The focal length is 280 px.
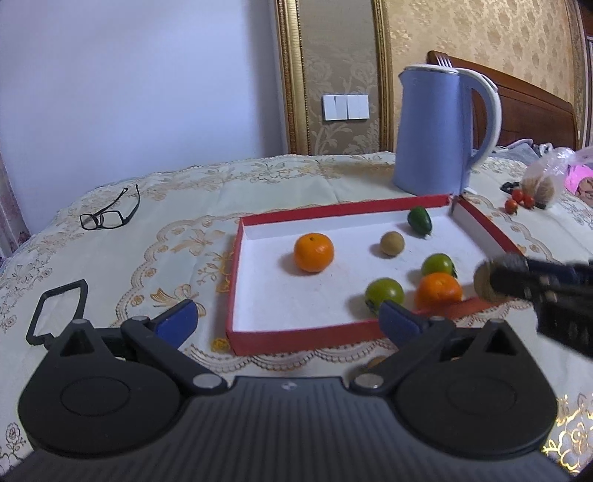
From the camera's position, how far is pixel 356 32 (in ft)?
2.494

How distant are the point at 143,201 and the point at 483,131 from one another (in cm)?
135.1

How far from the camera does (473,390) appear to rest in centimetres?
4.8

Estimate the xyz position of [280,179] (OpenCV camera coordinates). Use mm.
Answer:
(-16, -113, 561)

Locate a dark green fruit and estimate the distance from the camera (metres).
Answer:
(419, 220), 0.331 metres

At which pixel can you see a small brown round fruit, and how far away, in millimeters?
(481, 285), 159 millimeters

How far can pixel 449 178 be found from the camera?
0.416 meters

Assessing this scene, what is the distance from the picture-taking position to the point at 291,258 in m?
0.326

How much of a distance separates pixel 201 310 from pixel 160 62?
0.910 metres

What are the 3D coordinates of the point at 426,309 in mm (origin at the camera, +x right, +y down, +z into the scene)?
(120, 65, 214)

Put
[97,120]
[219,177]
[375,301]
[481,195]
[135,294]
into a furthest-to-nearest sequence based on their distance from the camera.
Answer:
[97,120] > [219,177] > [481,195] > [135,294] > [375,301]

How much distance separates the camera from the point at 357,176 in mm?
545

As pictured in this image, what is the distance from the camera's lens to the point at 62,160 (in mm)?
801

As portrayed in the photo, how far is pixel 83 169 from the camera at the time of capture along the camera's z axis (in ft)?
2.779

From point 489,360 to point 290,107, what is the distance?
0.909 meters

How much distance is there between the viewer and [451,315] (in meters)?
0.209

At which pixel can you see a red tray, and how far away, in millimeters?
(296, 335), 199 millimeters

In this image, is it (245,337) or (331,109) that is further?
(331,109)

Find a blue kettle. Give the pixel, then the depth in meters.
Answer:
[433,129], 0.388 meters

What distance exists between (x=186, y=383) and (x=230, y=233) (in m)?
0.335

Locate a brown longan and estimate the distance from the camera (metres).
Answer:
(391, 243), 0.300 metres

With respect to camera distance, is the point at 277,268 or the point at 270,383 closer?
the point at 270,383
